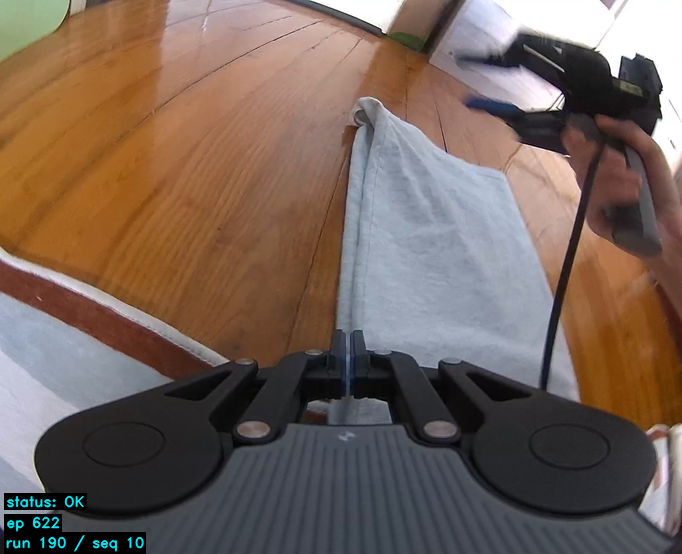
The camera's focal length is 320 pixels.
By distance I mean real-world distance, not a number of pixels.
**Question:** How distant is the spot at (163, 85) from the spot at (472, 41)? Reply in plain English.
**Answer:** About 965 mm apart.

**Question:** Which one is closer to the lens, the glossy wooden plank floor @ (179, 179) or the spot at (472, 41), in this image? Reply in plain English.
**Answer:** Looks like the glossy wooden plank floor @ (179, 179).

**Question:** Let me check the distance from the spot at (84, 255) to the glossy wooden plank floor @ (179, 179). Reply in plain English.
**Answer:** It's about 89 mm.

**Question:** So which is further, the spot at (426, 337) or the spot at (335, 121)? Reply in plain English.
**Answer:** It would be the spot at (335, 121).

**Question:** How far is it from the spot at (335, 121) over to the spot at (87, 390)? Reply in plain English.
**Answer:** 342 mm or so.

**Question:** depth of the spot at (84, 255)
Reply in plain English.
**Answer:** I'd estimate 142 mm.

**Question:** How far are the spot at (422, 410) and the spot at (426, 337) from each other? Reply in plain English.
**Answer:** Straight line: 134 mm.

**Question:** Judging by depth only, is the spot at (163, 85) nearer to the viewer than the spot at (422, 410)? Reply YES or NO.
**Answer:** NO

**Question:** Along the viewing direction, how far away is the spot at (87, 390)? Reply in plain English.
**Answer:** Looks like 105 mm.

